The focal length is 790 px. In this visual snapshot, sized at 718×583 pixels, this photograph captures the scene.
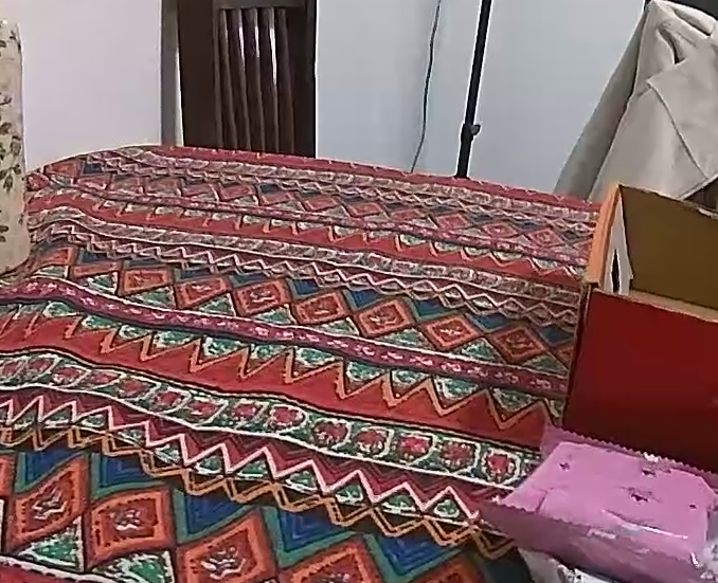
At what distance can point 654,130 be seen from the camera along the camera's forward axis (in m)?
1.146

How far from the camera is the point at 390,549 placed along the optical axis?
252 mm

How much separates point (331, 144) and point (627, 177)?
562mm

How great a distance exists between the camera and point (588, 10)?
179.4 cm

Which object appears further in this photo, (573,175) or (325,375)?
(573,175)

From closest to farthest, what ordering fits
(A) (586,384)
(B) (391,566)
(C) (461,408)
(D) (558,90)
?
(B) (391,566), (A) (586,384), (C) (461,408), (D) (558,90)

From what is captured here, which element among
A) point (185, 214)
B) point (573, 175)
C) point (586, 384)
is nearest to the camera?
point (586, 384)

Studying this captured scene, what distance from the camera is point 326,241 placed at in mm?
547

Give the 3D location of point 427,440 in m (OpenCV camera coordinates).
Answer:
(0.028, 0.060, 0.316)

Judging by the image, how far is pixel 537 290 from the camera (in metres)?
0.493

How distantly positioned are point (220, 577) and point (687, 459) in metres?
0.196

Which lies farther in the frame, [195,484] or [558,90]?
[558,90]

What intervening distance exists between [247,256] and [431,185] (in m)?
0.250

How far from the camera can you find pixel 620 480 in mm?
260

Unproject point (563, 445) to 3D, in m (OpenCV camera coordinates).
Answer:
(0.076, 0.057, 0.283)

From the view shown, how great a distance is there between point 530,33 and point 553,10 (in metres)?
0.083

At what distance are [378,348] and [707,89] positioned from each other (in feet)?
3.175

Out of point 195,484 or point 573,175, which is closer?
point 195,484

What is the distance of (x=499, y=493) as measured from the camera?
28.6 cm

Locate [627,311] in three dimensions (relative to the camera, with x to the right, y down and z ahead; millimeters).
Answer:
(103, 6, 294)

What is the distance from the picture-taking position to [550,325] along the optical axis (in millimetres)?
440

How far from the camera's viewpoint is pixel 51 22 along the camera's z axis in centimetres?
67.2

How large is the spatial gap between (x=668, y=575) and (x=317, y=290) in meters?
0.289
